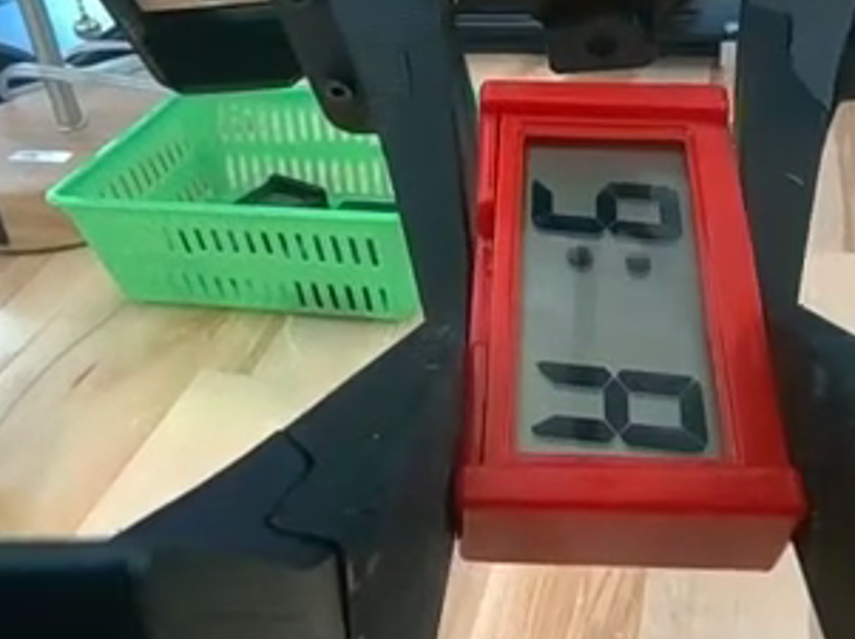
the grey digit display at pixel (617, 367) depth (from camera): 10 cm
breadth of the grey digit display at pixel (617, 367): 2 cm
